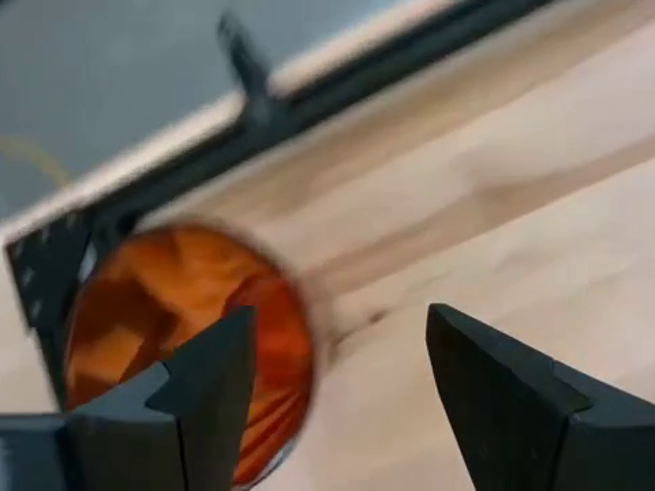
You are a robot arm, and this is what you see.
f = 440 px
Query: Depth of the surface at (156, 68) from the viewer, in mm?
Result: Approximately 1341 mm.
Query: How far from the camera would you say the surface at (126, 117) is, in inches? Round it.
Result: Approximately 53 in.
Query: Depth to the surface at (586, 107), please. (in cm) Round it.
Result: Approximately 24 cm.
